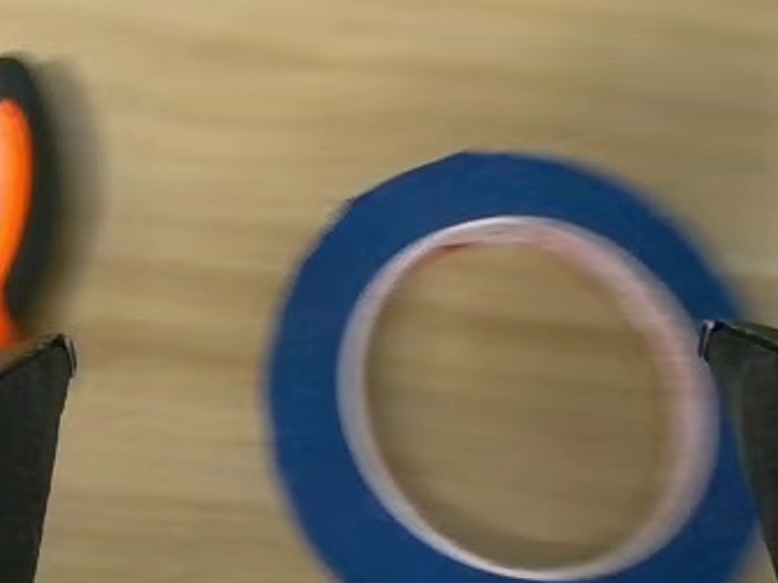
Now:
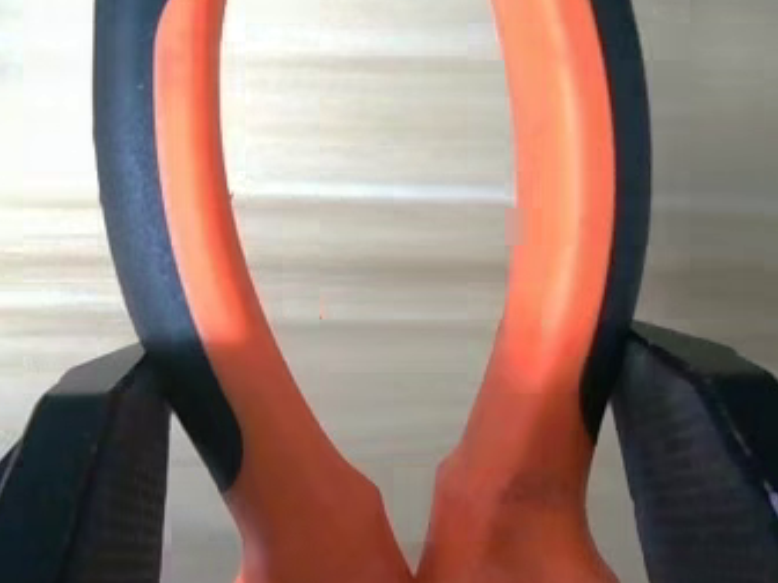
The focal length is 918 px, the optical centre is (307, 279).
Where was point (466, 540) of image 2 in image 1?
moved
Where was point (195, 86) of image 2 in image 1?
moved
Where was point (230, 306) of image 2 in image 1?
moved
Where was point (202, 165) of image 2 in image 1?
moved
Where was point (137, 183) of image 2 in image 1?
moved
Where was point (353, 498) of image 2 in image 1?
moved
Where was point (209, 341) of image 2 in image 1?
moved
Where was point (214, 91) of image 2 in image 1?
moved
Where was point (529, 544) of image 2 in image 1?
moved
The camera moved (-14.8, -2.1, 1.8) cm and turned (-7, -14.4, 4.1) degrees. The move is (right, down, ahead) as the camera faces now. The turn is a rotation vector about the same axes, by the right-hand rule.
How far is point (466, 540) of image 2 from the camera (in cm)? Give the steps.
Match in image 1: it moved, so can't triangulate
Estimated depth ≈ 9.0 cm
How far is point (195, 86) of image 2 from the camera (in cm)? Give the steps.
Match in image 1: it moved, so can't triangulate
Estimated depth ≈ 8.7 cm
